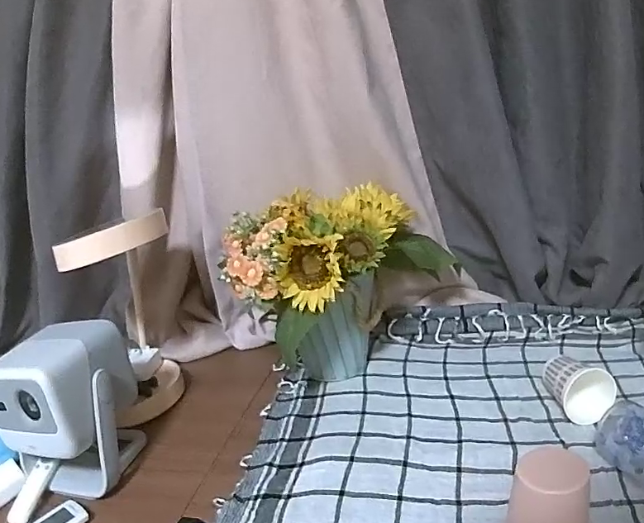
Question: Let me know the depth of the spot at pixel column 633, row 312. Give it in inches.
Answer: From the viewpoint of this photo, the spot at pixel column 633, row 312 is 28.5 inches away.

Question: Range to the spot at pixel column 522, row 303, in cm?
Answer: The spot at pixel column 522, row 303 is at a depth of 78.4 centimeters.

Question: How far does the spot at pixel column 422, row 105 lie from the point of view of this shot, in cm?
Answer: The camera sees the spot at pixel column 422, row 105 at a depth of 76.3 centimeters.

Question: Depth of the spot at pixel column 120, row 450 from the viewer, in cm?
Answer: The spot at pixel column 120, row 450 appears at a camera distance of 60.5 centimeters.

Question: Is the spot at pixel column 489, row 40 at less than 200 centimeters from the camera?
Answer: yep

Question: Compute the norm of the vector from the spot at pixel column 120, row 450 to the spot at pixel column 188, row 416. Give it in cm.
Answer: The spot at pixel column 120, row 450 and the spot at pixel column 188, row 416 are 12.0 centimeters apart.

